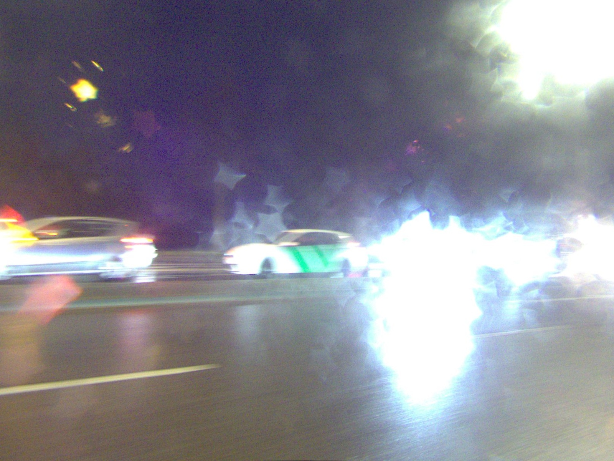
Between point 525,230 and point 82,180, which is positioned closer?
point 82,180

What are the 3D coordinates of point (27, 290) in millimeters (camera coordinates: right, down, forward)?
(-4947, 1025, 6667)

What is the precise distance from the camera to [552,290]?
10.1 meters

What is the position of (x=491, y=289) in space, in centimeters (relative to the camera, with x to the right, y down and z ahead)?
(477, 146, 977)

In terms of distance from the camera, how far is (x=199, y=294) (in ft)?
24.2

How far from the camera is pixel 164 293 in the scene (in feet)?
23.6

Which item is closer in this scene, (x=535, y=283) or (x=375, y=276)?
(x=375, y=276)

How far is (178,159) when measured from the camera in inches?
944

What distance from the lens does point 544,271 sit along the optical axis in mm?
13494

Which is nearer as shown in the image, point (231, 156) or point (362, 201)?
point (231, 156)

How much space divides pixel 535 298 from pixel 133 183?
163 feet

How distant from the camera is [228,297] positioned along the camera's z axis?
756cm

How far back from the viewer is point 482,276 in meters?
11.5

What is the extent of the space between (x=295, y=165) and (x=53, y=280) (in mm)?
29577

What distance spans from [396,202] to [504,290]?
3054cm

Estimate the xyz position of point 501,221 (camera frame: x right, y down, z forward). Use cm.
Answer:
(2982, -131, 5812)

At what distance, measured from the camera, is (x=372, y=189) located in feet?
96.9

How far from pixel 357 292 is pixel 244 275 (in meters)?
3.57

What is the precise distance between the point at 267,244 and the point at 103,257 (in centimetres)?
418

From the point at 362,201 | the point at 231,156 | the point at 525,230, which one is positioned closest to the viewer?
the point at 231,156

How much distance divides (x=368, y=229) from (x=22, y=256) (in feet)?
114

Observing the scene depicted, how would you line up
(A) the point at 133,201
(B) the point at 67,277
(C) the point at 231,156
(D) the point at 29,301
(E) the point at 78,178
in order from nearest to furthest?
1. (D) the point at 29,301
2. (B) the point at 67,277
3. (C) the point at 231,156
4. (E) the point at 78,178
5. (A) the point at 133,201

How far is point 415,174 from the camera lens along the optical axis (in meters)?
39.4
